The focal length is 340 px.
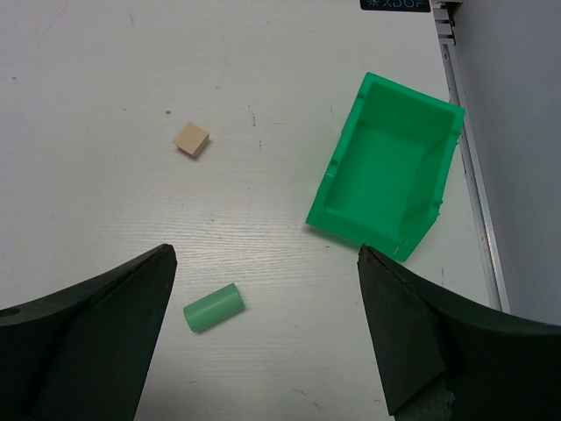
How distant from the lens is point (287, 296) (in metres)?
0.39

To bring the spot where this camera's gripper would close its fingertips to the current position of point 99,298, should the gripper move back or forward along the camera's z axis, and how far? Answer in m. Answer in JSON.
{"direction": "back", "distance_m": 0.061}

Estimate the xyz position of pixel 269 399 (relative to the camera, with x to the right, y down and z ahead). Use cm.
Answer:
(-1.2, 19.5, 36.2)

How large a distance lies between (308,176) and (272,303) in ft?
0.53

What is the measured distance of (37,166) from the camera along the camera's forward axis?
41.5 centimetres

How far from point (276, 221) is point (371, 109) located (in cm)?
18.1

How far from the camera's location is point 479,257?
421 millimetres

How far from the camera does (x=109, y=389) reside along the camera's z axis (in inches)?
3.69

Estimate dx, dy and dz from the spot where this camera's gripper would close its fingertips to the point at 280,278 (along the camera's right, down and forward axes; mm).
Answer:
(5, 56, 248)

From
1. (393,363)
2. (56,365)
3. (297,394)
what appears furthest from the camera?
(297,394)

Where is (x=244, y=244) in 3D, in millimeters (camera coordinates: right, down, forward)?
(-43, 34, 406)

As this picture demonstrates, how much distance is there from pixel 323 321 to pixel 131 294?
0.31m

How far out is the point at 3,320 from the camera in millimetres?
70

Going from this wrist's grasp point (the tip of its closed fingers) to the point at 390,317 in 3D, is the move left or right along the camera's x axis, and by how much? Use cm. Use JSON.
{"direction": "right", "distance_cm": 4.1}

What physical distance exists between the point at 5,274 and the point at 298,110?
398mm

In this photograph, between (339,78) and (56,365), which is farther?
(339,78)

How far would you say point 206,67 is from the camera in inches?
18.43

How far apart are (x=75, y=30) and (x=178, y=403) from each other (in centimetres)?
50.1

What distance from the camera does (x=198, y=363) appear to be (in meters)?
0.37

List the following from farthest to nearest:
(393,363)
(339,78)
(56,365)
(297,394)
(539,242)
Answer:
(339,78), (539,242), (297,394), (393,363), (56,365)

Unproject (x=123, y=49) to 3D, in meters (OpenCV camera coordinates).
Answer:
(-0.217, -0.228, 0.467)

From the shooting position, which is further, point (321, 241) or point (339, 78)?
point (339, 78)

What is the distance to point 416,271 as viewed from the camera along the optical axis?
410 mm

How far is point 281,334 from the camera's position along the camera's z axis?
38.1 centimetres

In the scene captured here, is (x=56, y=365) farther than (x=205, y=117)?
No

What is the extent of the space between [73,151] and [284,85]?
28.5 cm

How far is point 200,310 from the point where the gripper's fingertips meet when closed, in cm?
23.7
